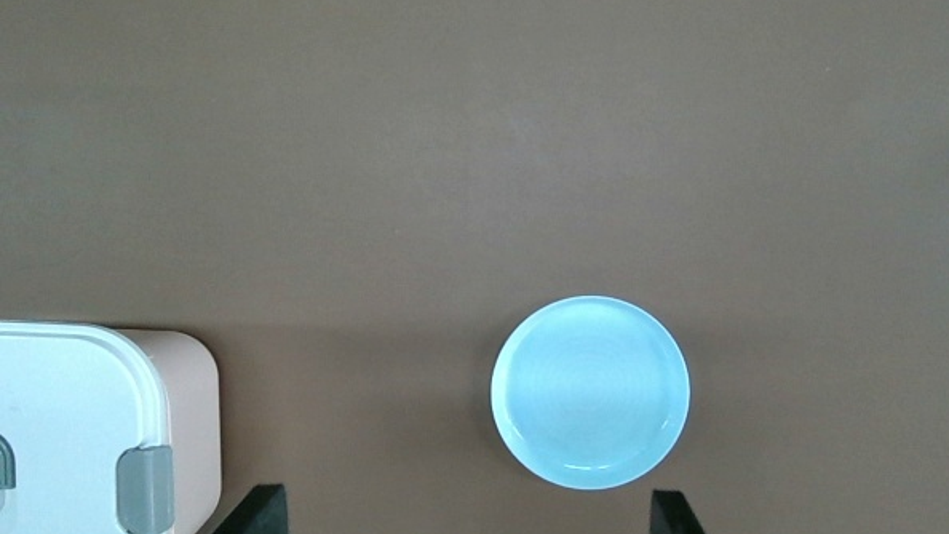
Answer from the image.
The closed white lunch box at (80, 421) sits 0.419m from the gripper's fingertips.
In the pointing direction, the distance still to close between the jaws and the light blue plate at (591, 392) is 0.417m.
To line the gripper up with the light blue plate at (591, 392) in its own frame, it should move 0.088m to the right and 0.097m down.
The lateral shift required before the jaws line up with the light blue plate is 0.088m to the right.
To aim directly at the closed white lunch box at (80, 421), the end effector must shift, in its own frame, down.
